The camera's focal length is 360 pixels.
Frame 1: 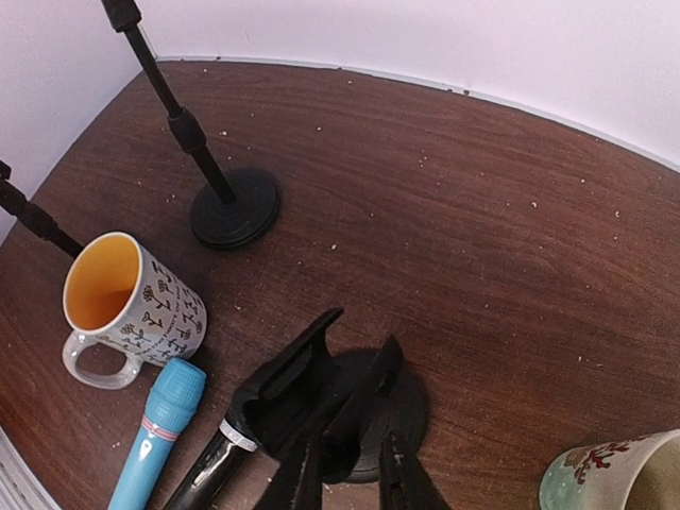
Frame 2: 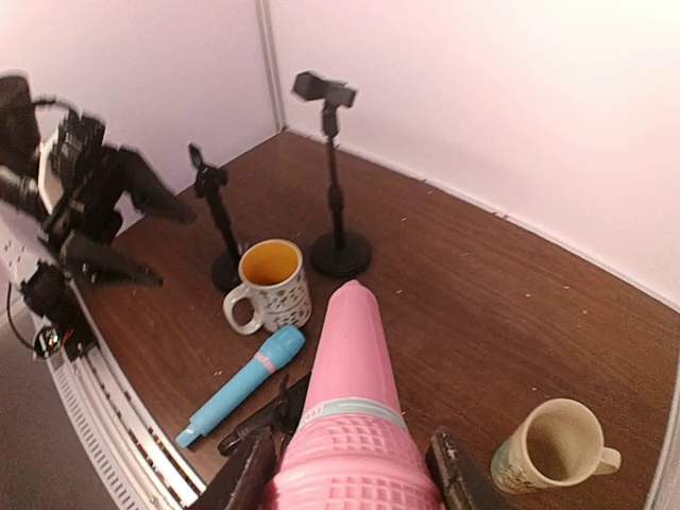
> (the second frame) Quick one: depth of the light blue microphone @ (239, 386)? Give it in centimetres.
45
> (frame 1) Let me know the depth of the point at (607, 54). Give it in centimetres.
32
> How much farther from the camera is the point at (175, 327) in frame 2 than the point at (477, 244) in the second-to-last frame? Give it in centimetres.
21
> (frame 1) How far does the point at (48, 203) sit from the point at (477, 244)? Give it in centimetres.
66
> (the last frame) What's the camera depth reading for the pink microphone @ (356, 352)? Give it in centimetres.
13
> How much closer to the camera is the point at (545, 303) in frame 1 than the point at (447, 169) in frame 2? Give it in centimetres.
45
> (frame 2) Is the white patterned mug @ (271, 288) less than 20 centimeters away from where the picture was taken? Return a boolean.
false
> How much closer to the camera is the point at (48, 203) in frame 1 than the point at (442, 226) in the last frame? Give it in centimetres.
22
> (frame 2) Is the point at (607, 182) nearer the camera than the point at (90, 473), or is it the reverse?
point at (90, 473)
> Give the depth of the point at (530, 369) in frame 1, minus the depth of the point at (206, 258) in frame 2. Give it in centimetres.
-38
